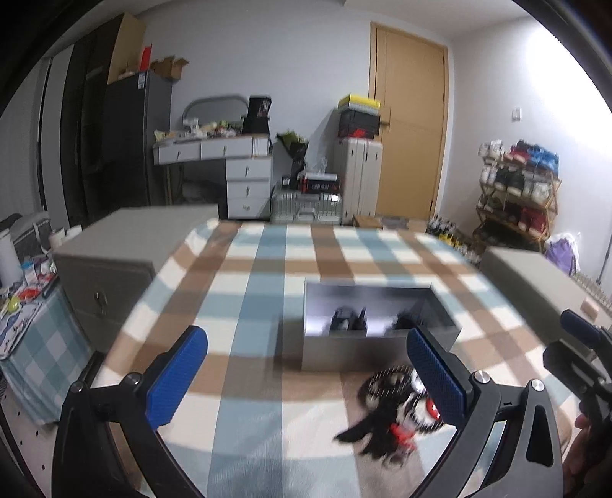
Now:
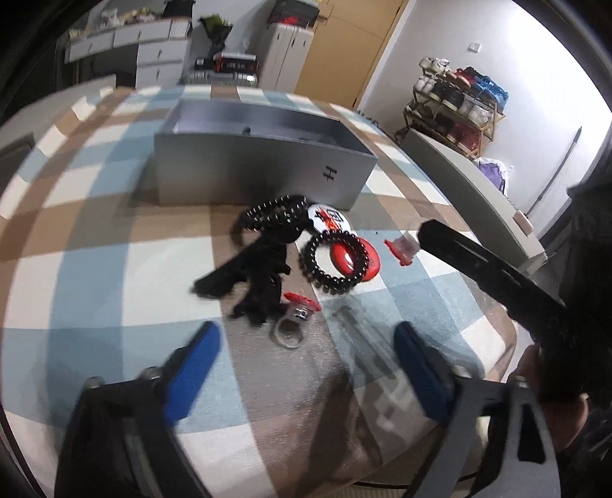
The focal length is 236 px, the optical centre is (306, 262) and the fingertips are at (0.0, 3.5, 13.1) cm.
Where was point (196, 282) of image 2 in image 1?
[336, 435]
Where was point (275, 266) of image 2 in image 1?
[390, 422]
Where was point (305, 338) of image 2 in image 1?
[405, 464]
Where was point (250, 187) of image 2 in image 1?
[368, 360]
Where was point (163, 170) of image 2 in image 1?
[305, 353]
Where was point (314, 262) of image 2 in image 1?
[415, 414]
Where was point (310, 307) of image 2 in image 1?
[410, 444]
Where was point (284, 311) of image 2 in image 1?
[394, 449]
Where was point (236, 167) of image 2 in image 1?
[359, 353]
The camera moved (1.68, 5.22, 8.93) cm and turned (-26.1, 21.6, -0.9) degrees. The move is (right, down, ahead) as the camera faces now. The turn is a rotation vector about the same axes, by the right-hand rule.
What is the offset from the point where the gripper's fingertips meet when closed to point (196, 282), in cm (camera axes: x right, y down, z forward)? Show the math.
Match in image 1: (336, 435)
Lens distortion: too large to triangulate
Depth by eye: about 12.8 cm
Right of the camera: about -6.5 cm
Down from the camera: about 1.2 cm
Offset = (right, down, depth) - fingertips = (-6.5, 1.2, 12.8) - (0.0, 3.5, 13.1) = (-6.5, -2.3, -0.3) cm
Would the fingertips close on that exact spot? no
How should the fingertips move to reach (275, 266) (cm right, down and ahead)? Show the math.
Match in image 1: (390, 422)
Lens distortion: too large to triangulate
Depth by eye: about 14.6 cm
Right of the camera = (x - centre x) * depth / focal length = (275 - 306) * 14.6 / 236 = -1.9 cm
Down from the camera = (y - centre y) * depth / focal length = (266 - 262) * 14.6 / 236 = 0.2 cm
Offset = (right, down, depth) - fingertips = (-1.9, 0.2, 14.6) - (0.0, 3.5, 13.1) = (-1.9, -3.3, 1.5) cm
Would the fingertips close on that exact spot? no
